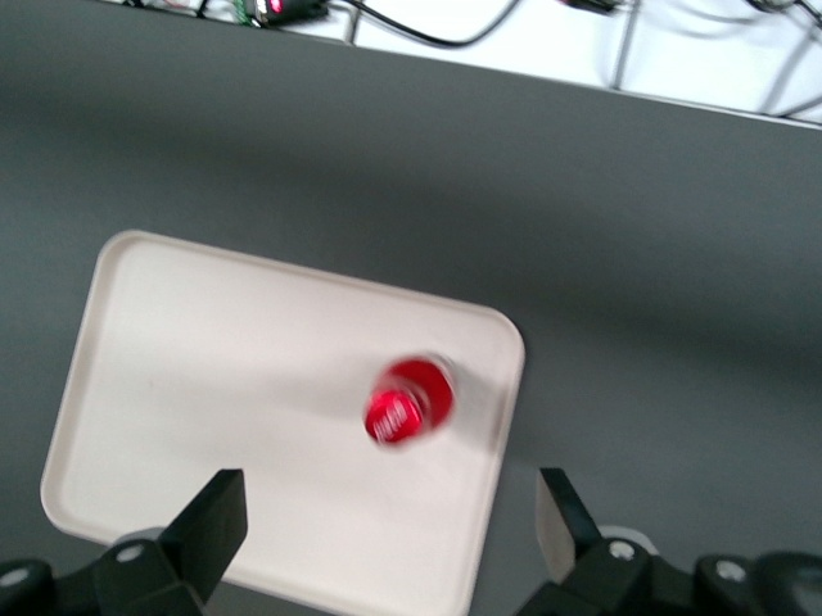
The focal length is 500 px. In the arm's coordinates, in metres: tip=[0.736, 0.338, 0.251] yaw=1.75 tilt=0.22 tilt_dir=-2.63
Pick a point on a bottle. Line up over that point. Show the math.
Bottle: at (412, 394)
Going straight down, the gripper lands at: (416, 422)
Error right in the image ≈ -0.001 m
Error up in the image ≈ 0.014 m
Image right, in the arm's axes = (cos(yaw), sin(yaw)) = (cos(1.75), sin(1.75)) = (-0.178, 0.984)
Image up, in the arm's axes = (-sin(yaw), cos(yaw)) = (-0.984, -0.178)
Move = error right · image right + error up · image up = -0.001 · (-0.178, 0.984) + 0.014 · (-0.984, -0.178) = (-0.014, -0.003) m
Target = tip + move = (0.736, 0.338) + (-0.014, -0.003) = (0.722, 0.335) m
Distance to move = √((-0.014)² + (-0.003)²) = 0.014 m
Already lined up (within 0.02 m)? 0.014 < 0.02, so yes
